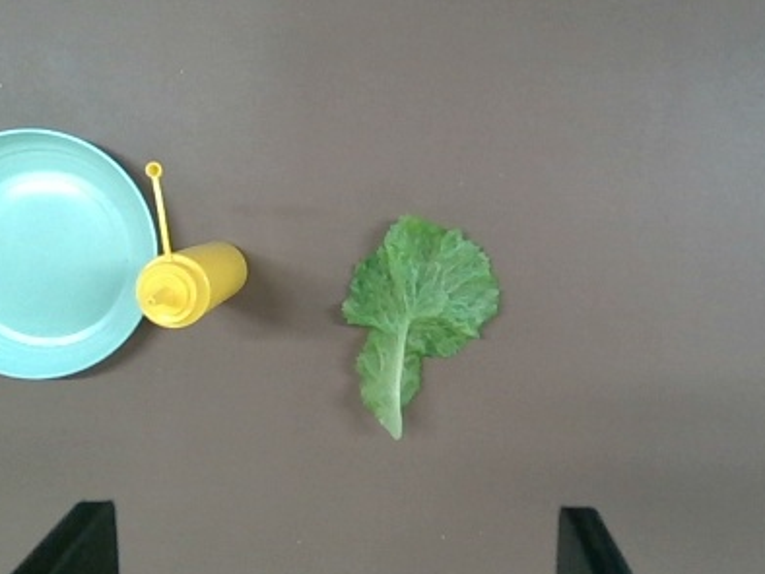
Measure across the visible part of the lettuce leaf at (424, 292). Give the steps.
True size ≈ 14.0 cm
Edge pixels: (359, 375), (466, 239)
Size in pixels = √((466 - 359)² + (375 - 239)²) = 173 px
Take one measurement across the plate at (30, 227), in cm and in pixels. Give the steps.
True size ≈ 19.6 cm
Edge pixels: (31, 130), (31, 377)
Size in pixels = 377 - 130 = 247 px
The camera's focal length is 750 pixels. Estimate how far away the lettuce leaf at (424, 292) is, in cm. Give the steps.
Depth = focal length · true size / size in pixels = 750 · 14.0 / 173 = 60.7 cm
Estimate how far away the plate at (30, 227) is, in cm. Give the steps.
Depth = focal length · true size / size in pixels = 750 · 19.6 / 247 = 59.5 cm
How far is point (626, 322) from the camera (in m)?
0.620
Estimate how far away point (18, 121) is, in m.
0.605
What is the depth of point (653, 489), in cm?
62.9
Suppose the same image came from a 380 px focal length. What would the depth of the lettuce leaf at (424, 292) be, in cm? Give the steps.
Depth = focal length · true size / size in pixels = 380 · 14.0 / 173 = 30.8 cm
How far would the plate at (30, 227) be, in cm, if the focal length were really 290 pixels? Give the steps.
Depth = focal length · true size / size in pixels = 290 · 19.6 / 247 = 23.0 cm
